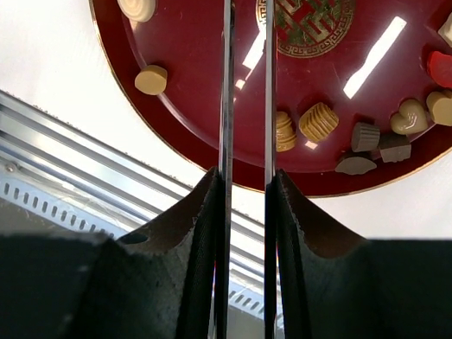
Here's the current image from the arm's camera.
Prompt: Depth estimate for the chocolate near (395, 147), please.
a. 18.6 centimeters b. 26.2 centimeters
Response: b.

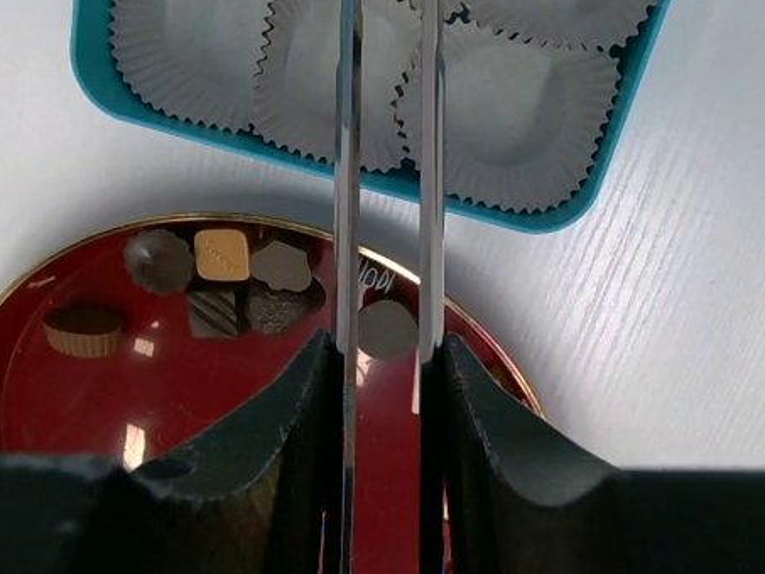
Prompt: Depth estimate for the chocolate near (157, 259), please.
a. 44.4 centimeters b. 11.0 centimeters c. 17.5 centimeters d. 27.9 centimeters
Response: d.

